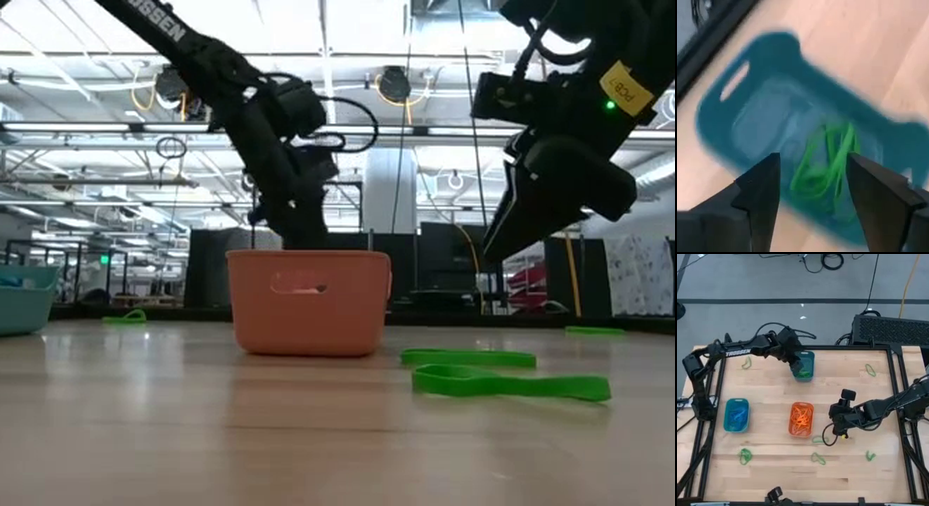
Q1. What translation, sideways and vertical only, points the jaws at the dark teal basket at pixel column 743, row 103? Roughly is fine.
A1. left 0.05 m, up 0.01 m

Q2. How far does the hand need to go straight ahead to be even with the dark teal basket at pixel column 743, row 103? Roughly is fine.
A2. approximately 0.09 m

